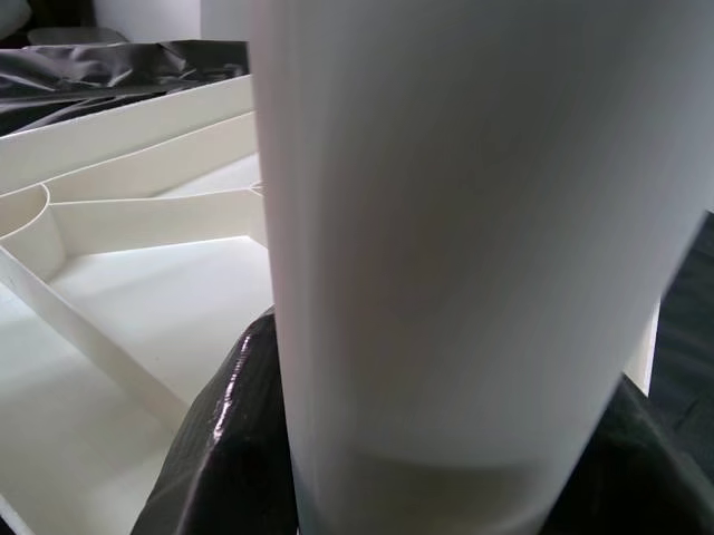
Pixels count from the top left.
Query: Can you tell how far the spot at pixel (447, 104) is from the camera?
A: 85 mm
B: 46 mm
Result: B
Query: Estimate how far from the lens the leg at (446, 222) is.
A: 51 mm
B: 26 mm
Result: A
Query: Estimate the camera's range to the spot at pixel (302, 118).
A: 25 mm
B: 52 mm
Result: B
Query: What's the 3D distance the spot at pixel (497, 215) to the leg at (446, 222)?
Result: 6 mm
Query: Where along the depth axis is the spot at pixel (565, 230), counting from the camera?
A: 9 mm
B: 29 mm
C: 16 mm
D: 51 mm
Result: D
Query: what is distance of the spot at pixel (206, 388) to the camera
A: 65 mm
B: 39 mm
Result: A
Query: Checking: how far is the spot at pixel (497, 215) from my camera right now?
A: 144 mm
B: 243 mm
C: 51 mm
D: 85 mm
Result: C
